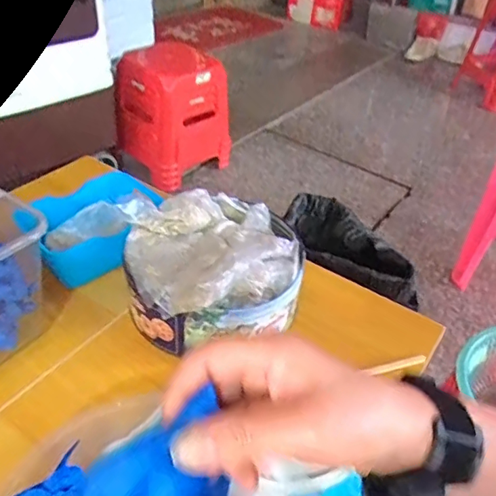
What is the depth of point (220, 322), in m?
0.502
